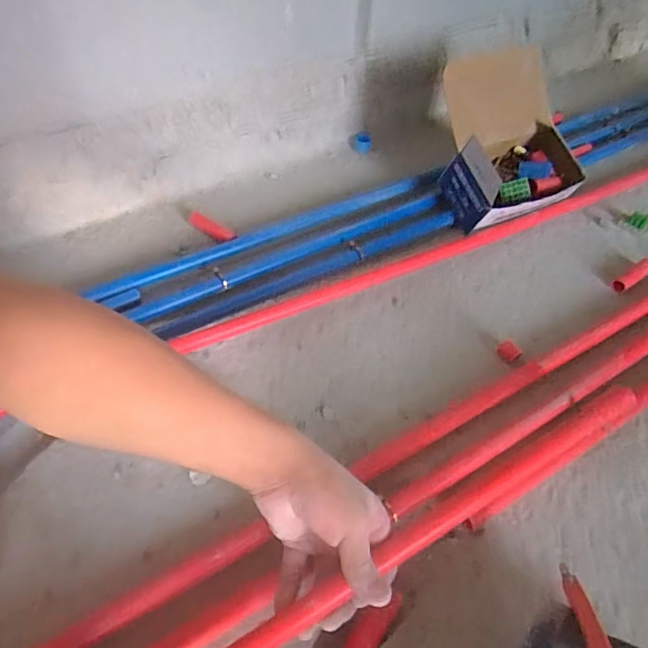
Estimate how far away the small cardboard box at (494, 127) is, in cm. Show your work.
Opposite edges: (465, 54), (522, 215)
Physical size ≈ 24.1 cm
Apparent size = √((522 − 465)² + (215 − 54)²) = 171 px
Focal length ≈ 530 px
Distance from the camera = focal length × physical size ÷ apparent size = 530 × 24.1 ÷ 171 = 74.7 cm
